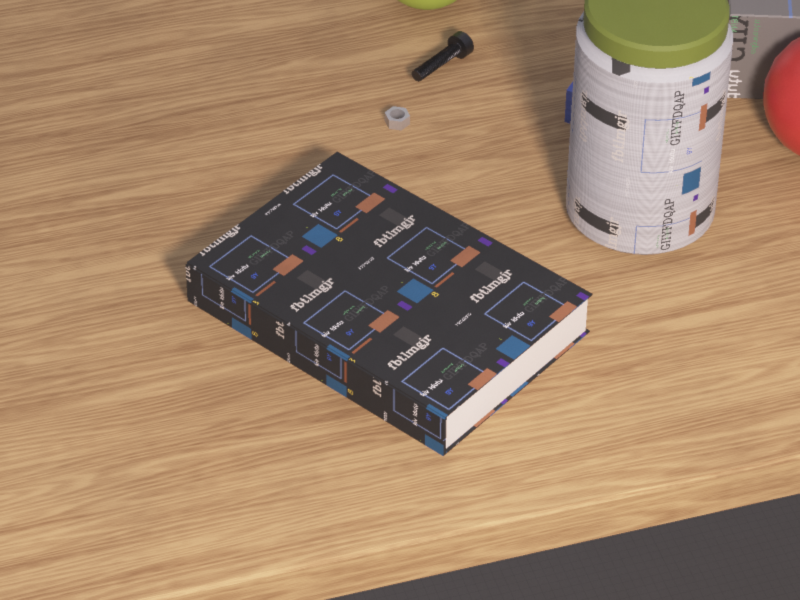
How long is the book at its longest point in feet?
0.6
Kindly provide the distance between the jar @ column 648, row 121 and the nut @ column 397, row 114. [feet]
0.7
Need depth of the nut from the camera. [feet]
5.7
